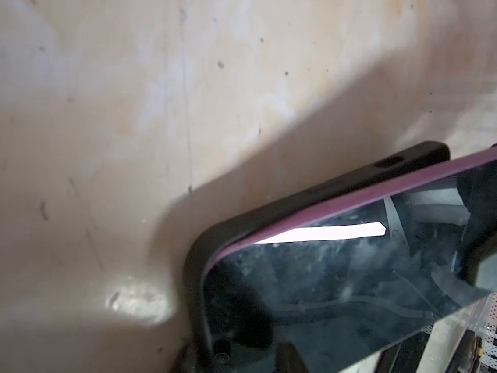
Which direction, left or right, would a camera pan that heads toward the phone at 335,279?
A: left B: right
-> B
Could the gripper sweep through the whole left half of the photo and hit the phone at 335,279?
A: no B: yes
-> A
